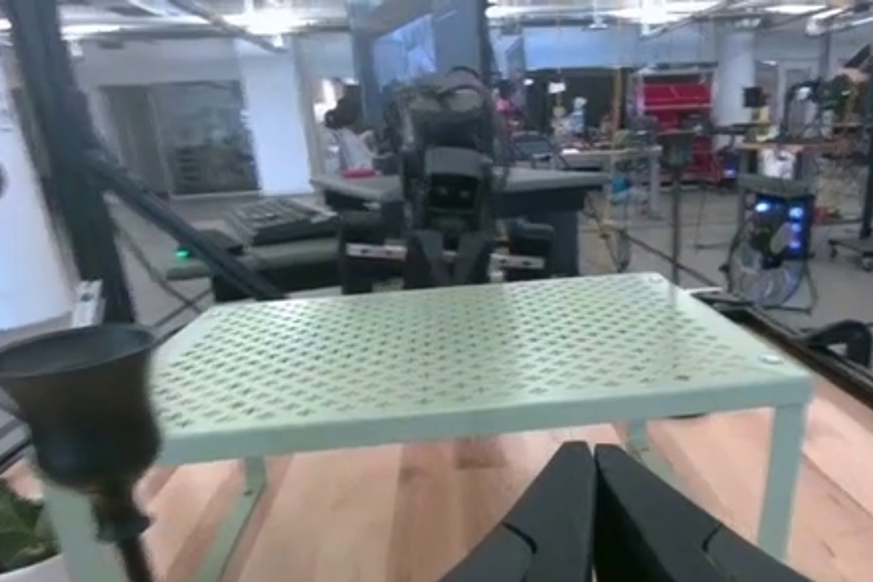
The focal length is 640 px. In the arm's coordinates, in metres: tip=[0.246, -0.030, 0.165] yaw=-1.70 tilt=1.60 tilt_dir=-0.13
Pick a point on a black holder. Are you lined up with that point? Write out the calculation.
Black holder: at (70, 375)
Where the gripper would land, going straight down: below the image
Gap right in the image ~ -0.102 m
Gap up in the image ~ 0.022 m
Image right, in the arm's axes = (cos(yaw), sin(yaw)) = (cos(-1.70), sin(-1.70)) = (-0.129, -0.992)
Image up, in the arm's axes = (-sin(yaw), cos(yaw)) = (0.992, -0.129)
Move = gap right * image right + gap up * image up = -0.102 * (-0.129, -0.992) + 0.022 * (0.992, -0.129) = (0.035, 0.098) m
Target = tip + move = (0.246, -0.030) + (0.035, 0.098) = (0.281, 0.068) m
Length of the move = sqrt(0.035**2 + 0.098**2) = 0.104 m
Lined up (within 0.02 m)? 0.104 >= 0.02, so no
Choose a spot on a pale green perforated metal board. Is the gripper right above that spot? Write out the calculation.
Pale green perforated metal board: at (484, 359)
Where the gripper would land, going straight down: below the image
Gap right in the image ~ -0.036 m
Gap up in the image ~ 0.199 m
Image right, in the arm's axes = (cos(yaw), sin(yaw)) = (cos(-1.70), sin(-1.70)) = (-0.129, -0.992)
Image up, in the arm's axes = (-sin(yaw), cos(yaw)) = (0.992, -0.129)
Move = gap right * image right + gap up * image up = -0.036 * (-0.129, -0.992) + 0.199 * (0.992, -0.129) = (0.202, 0.010) m
Target = tip + move = (0.246, -0.030) + (0.202, 0.010) = (0.448, -0.020) m
Length of the move = sqrt(0.202**2 + 0.010**2) = 0.202 m
Lined up (within 0.02 m)? 0.202 >= 0.02, so no
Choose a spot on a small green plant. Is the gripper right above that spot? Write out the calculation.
Small green plant: at (4, 545)
Where the gripper would land, going straight down: below the image
Gap right in the image ~ -0.253 m
Gap up in the image ~ 0.147 m
Image right, in the arm's axes = (cos(yaw), sin(yaw)) = (cos(-1.70), sin(-1.70)) = (-0.129, -0.992)
Image up, in the arm's axes = (-sin(yaw), cos(yaw)) = (0.992, -0.129)
Move = gap right * image right + gap up * image up = -0.253 * (-0.129, -0.992) + 0.147 * (0.992, -0.129) = (0.178, 0.232) m
Target = tip + move = (0.246, -0.030) + (0.178, 0.232) = (0.424, 0.202) m
Length of the move = sqrt(0.178**2 + 0.232**2) = 0.292 m
Lined up (within 0.02 m)? 0.292 >= 0.02, so no
